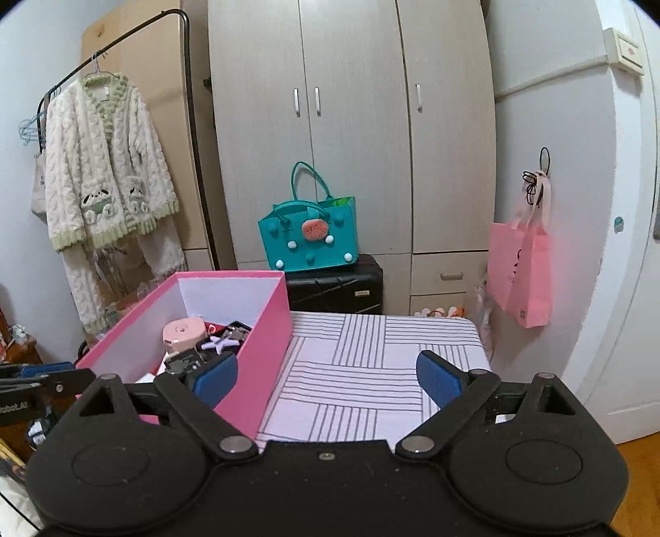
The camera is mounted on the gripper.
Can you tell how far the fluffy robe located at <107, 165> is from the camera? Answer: Approximately 82.0 centimeters.
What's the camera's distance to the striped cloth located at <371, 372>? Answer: Approximately 40.8 centimeters.
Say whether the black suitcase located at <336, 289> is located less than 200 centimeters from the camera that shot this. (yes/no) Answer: Yes.
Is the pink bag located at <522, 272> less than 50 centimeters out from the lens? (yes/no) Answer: No.
